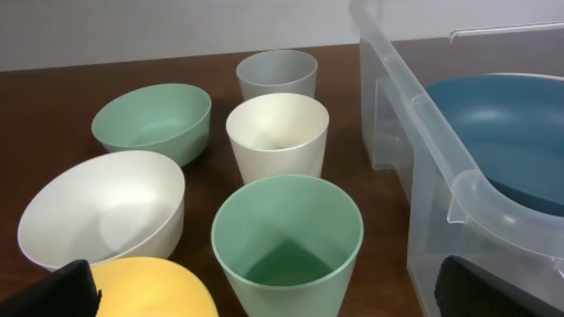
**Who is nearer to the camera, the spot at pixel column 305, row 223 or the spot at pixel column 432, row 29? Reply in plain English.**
The spot at pixel column 305, row 223 is closest.

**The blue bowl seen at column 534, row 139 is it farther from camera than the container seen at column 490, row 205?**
yes

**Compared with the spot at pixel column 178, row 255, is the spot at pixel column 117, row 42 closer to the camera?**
no

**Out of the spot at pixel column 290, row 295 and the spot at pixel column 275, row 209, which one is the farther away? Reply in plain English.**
That's the spot at pixel column 275, row 209.

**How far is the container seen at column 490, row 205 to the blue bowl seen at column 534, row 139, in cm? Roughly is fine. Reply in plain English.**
My estimate is 26 cm.

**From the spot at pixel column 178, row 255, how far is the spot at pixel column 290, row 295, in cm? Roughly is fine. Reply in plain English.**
I'd say 14 cm.

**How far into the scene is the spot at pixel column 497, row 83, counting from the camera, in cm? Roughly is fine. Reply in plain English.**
Around 34 cm.

